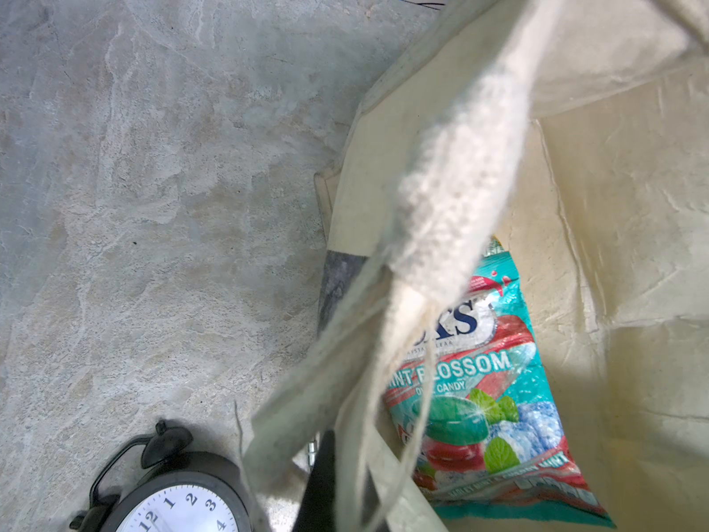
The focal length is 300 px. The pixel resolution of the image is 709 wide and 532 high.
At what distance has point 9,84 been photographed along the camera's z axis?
27.0 cm

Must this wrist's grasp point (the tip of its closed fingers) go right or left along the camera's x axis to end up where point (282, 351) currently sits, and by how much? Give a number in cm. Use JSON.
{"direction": "left", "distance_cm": 6.2}

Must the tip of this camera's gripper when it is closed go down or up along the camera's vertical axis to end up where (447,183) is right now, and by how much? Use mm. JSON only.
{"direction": "up", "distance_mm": 66}

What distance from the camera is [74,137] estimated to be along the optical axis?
0.275 metres

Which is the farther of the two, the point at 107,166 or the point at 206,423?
the point at 107,166

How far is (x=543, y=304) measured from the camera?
282 mm

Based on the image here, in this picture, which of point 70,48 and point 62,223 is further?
point 70,48

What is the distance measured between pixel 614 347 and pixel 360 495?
282mm

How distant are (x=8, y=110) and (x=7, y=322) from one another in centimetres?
19.0

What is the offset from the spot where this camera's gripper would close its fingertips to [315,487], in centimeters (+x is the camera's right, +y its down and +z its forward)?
(-0.2, -0.5, -2.5)

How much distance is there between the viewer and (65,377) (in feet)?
0.742

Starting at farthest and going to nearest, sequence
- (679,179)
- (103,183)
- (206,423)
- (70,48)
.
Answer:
(70,48) > (103,183) > (206,423) > (679,179)

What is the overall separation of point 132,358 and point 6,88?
27.6 cm

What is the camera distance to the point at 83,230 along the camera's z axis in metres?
0.257

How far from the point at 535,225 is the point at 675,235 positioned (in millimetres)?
86

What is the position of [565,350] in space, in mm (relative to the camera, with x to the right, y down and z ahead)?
(185, 70, 274)

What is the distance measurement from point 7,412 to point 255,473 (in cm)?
28.0

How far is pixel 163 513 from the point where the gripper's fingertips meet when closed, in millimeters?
202

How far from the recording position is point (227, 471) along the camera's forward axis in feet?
0.736

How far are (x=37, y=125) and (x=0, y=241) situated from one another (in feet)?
0.362

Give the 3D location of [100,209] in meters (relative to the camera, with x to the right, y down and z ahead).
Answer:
(-0.239, -0.050, 0.265)

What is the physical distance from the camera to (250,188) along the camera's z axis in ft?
1.024

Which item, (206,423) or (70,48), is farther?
(70,48)

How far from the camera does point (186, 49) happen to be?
33.2 centimetres

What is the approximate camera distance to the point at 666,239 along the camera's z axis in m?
0.224

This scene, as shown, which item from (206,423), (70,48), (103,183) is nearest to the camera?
(206,423)

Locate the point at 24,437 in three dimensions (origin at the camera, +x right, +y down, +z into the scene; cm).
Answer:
(-25.5, 12.4, 20.9)
